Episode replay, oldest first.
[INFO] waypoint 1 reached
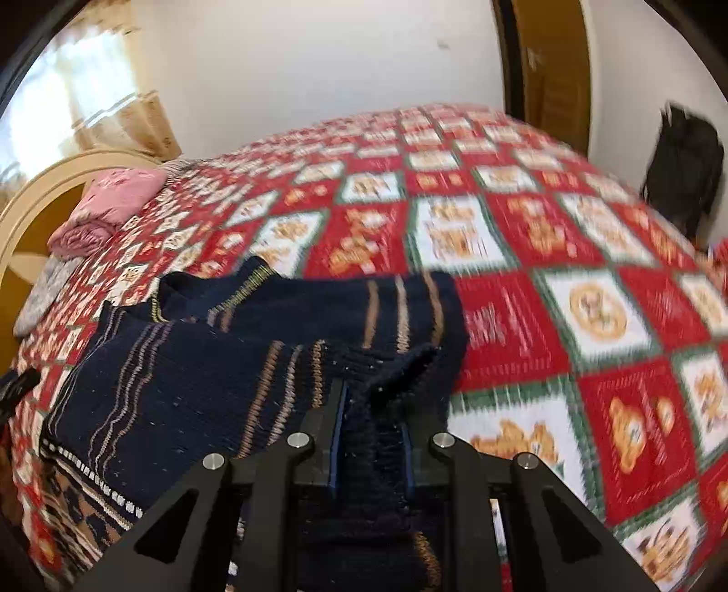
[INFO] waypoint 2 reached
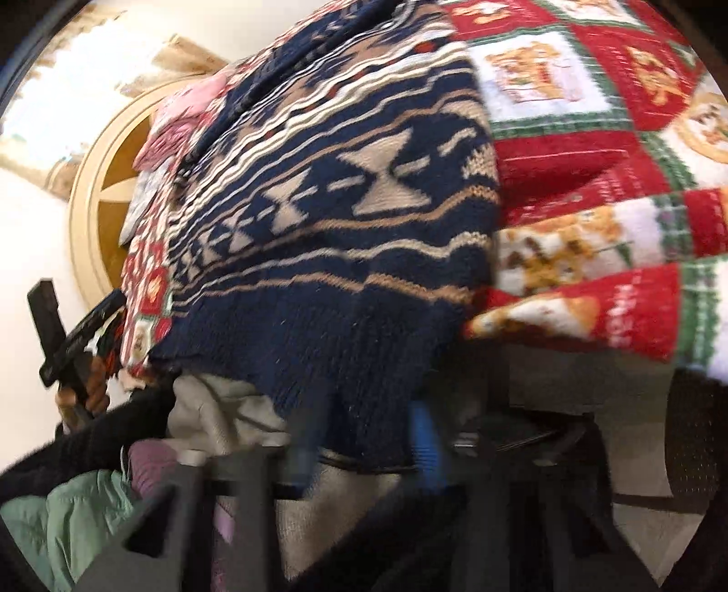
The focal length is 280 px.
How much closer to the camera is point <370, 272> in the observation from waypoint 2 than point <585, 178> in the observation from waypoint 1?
17.3 centimeters.
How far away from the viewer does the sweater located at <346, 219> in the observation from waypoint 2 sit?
14.6 centimeters.
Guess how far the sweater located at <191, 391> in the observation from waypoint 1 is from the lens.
15.2 centimeters.
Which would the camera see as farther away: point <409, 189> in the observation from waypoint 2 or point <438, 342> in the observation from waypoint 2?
Point <409, 189> in the observation from waypoint 2.
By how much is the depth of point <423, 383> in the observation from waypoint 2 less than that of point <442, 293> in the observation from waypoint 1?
6.6 centimeters.
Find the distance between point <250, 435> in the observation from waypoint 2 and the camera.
15.4 centimeters.
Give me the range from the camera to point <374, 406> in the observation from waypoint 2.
10.8 centimeters.
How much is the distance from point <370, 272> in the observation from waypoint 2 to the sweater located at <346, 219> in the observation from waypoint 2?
4.0 centimeters.
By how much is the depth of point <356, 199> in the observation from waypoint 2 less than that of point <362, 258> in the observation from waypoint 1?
10.7 centimeters.
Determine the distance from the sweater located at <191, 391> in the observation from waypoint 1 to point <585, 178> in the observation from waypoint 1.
54.9 centimeters.
